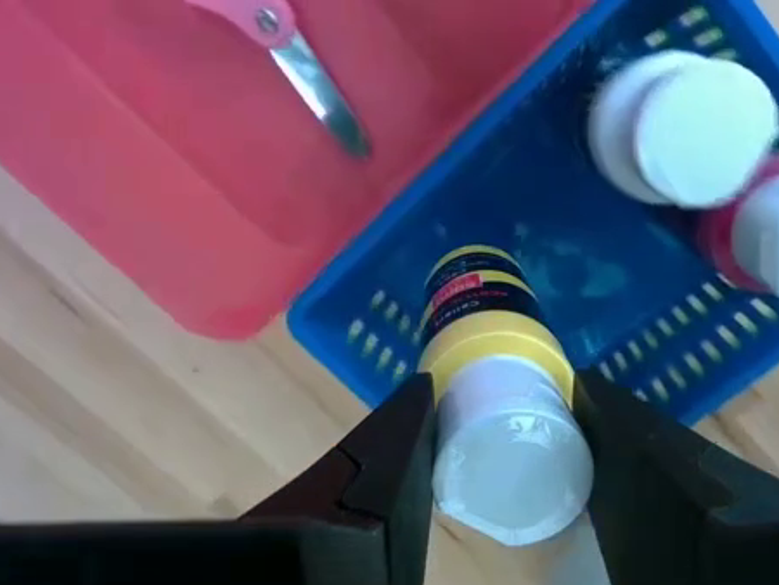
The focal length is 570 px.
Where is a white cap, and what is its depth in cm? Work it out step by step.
Position in the image: (513, 461)
Opposite edges: (507, 544), (522, 359)
Apparent size = √((522 - 507)² + (544 - 359)²) = 186 px
True size ≈ 3.2 cm
Depth = focal length · true size / apparent size = 570 · 3.2 / 186 = 9.8 cm
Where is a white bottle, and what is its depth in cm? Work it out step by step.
Position in the image: (682, 113)
Opposite edges: (667, 203), (698, 55)
Apparent size = √((698 - 667)² + (203 - 55)²) = 151 px
True size ≈ 2.7 cm
Depth = focal length · true size / apparent size = 570 · 2.7 / 151 = 10.2 cm
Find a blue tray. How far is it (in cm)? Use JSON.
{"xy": [679, 334], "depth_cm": 20.2}
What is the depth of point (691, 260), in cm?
21.7
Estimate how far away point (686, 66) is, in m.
0.103
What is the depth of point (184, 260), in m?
0.195
